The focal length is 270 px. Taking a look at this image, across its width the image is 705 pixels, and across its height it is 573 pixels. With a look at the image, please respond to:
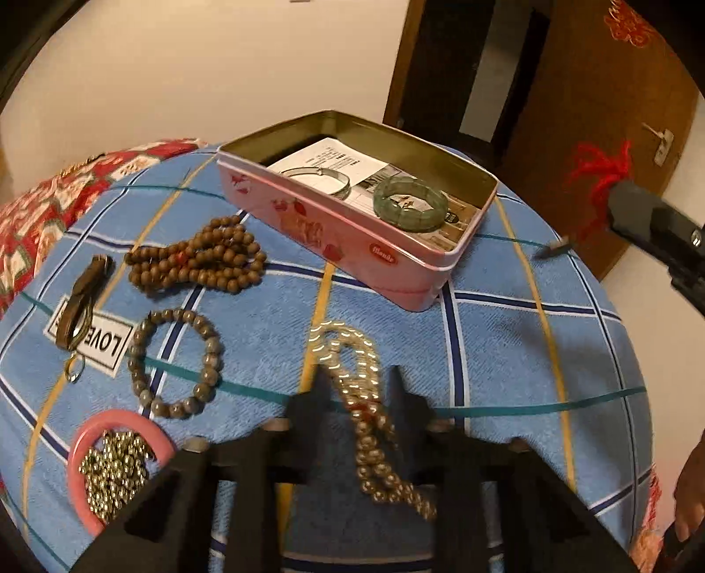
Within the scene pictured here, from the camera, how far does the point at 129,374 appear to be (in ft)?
0.340

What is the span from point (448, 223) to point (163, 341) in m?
0.223

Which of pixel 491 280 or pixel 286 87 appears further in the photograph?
pixel 286 87

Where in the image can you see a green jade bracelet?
(410, 199)

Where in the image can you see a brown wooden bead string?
[198,260]

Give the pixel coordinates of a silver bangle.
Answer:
(326, 179)

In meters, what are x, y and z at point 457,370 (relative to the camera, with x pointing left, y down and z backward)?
(-0.054, 0.035, -0.134)

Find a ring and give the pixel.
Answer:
(67, 366)

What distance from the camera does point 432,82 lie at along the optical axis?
1.860 m

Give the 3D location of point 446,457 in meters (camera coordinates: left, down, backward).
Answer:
(-0.025, 0.042, -0.062)

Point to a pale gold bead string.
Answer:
(366, 410)

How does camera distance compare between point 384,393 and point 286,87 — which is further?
point 286,87

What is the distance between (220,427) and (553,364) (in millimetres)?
194

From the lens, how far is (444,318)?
15.6cm

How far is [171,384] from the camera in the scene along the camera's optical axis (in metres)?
0.107

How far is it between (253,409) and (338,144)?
10.85 inches

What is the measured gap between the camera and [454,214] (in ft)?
0.724

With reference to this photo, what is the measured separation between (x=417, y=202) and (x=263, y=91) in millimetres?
1144

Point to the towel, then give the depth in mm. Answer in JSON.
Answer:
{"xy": [507, 353], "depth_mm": 143}

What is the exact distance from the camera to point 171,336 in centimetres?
12.3

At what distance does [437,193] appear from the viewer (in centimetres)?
21.2

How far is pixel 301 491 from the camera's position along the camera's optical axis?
0.090 m

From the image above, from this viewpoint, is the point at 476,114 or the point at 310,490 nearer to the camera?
the point at 310,490
